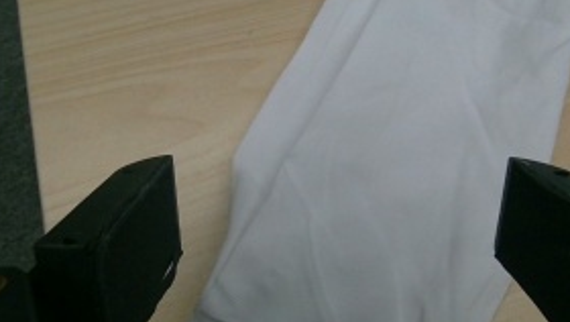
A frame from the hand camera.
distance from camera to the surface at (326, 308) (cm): 14.2
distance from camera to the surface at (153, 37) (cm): 19.1
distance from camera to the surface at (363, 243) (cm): 15.2
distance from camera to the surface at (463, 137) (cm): 17.2
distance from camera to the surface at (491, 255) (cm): 15.0
